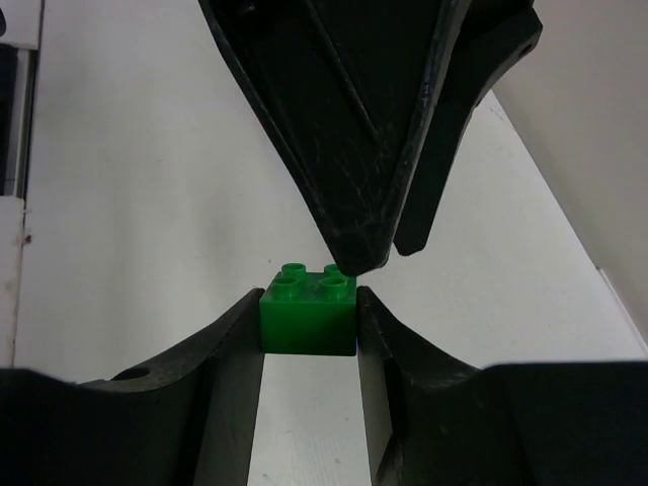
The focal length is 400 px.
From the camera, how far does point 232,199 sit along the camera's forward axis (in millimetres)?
436

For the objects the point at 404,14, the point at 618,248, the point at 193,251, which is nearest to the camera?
the point at 404,14

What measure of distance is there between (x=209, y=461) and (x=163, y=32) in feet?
1.937

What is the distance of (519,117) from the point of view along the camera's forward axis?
2.311ft

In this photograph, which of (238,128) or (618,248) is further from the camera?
(618,248)

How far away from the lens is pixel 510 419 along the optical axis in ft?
0.102

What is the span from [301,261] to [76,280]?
207mm

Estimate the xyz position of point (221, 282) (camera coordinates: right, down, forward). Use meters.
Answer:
(-0.101, 0.036, 0.385)

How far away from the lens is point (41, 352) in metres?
0.309

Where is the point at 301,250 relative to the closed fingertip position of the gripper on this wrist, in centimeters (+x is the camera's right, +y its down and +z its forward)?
(-2.1, -1.4, 28.4)

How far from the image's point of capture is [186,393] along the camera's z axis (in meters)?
0.065

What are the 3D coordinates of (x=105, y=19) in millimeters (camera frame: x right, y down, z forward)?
(-281, -289, 505)

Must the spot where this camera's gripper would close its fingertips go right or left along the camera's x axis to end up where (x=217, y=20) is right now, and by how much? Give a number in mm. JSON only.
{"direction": "left", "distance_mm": 21}

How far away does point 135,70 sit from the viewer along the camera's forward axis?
1.575 ft

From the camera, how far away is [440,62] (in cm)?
9.3

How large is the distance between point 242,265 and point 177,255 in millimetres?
62

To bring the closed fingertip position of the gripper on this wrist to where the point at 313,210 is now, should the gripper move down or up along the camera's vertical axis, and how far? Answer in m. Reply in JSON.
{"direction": "up", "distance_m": 0.029}

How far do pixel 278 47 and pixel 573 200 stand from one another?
2.192ft

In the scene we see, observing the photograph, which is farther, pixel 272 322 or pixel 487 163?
pixel 487 163

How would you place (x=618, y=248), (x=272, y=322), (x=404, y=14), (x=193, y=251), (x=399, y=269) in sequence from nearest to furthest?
(x=404, y=14), (x=272, y=322), (x=193, y=251), (x=399, y=269), (x=618, y=248)

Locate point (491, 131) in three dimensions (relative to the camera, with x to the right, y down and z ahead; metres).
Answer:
(0.277, -0.192, 0.666)

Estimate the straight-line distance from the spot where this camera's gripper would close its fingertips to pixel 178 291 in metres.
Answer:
0.256

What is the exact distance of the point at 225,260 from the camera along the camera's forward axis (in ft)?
1.306

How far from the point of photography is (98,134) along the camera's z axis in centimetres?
42.1

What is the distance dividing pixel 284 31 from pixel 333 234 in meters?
0.053

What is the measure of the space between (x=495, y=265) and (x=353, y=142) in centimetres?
46.8

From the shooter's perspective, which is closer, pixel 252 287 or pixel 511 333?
pixel 252 287
